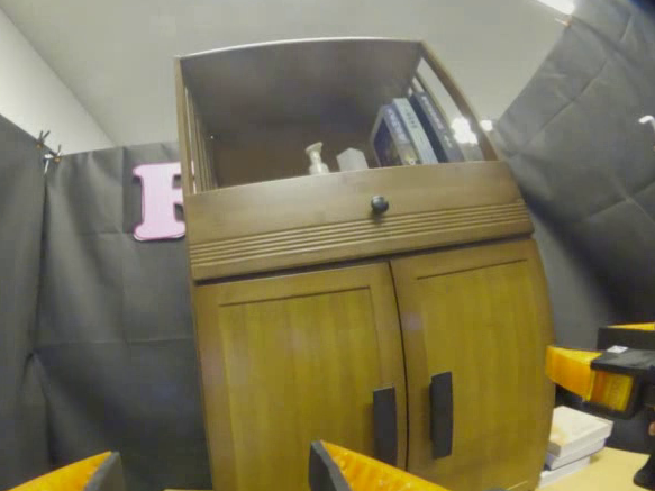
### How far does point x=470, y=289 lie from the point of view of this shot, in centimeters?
Estimated at 50 centimeters.

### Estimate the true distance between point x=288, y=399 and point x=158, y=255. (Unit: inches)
My estimate is 26 inches.

